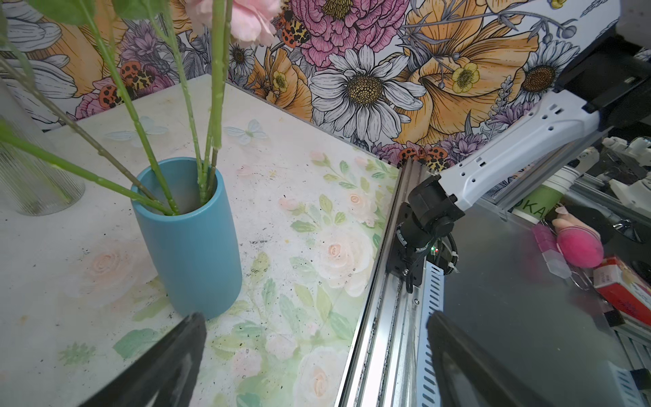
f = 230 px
If the gripper ignored the item closer to the image's bottom edge, which of the blue vase or the pale pink flower at pixel (254, 13) would it pick? Answer: the pale pink flower
If the photo is trimmed a little at a time from the bottom, which of the pale pink flower at pixel (254, 13) or the blue vase gets cut off first? Answer: the blue vase
